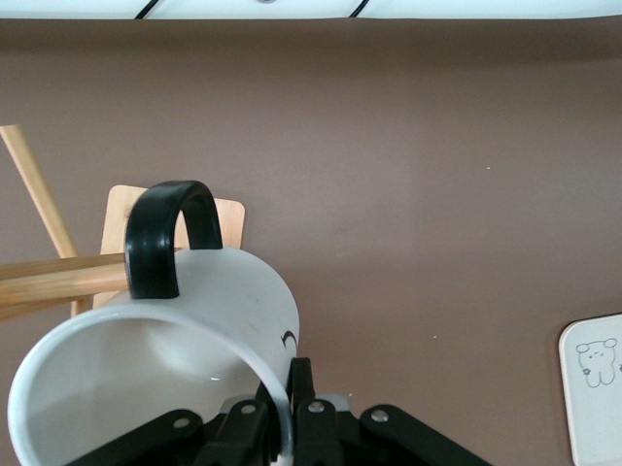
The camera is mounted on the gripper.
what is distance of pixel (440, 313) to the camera about 48.9 cm
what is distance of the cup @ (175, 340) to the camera about 19.3 cm
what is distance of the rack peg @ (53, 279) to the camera about 17.9 cm
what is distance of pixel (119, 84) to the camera about 44.9 cm
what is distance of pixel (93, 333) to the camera about 14.6 cm
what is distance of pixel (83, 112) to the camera about 44.5 cm
